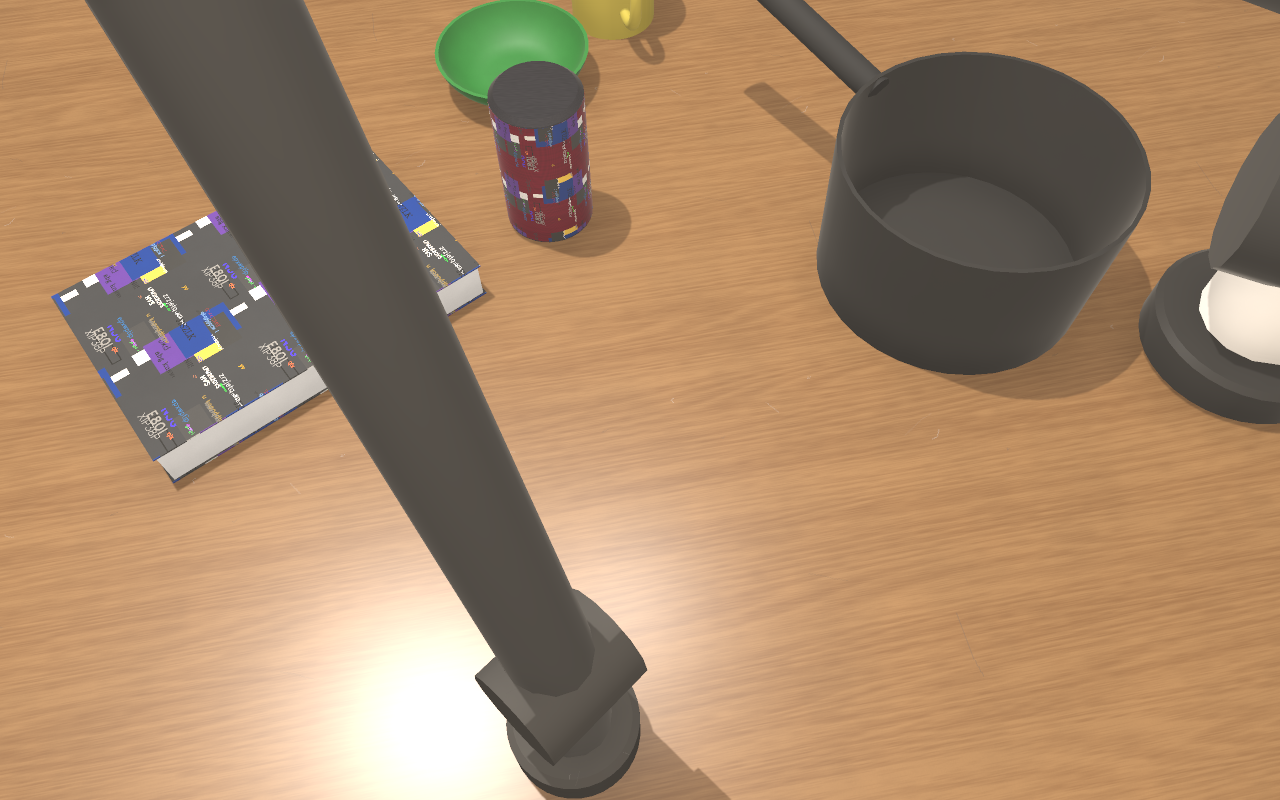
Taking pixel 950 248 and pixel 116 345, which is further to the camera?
pixel 950 248

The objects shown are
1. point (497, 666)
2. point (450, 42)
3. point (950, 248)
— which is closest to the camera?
point (497, 666)

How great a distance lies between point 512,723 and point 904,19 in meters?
0.718

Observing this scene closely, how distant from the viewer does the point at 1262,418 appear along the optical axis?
2.139 feet

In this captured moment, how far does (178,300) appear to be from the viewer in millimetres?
688

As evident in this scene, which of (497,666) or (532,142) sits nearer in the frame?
(497,666)

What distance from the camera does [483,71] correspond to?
0.853 metres

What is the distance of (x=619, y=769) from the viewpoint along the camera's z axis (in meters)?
0.522

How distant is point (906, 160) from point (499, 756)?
52.9cm

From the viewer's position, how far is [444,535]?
343 mm

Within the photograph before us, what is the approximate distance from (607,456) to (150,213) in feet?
1.395

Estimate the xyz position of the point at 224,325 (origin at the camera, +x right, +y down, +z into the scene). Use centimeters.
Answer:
(-28.6, -5.1, 67.6)

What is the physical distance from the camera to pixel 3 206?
780 mm

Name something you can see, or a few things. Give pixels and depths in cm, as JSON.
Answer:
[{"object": "bowl", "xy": [507, 43], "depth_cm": 86.8}]

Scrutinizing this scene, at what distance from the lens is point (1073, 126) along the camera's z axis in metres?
0.694

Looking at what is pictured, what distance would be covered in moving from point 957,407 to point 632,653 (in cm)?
33.0

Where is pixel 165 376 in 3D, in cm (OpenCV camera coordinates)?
(-31.6, -1.6, 65.5)

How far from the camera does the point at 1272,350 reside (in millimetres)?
635
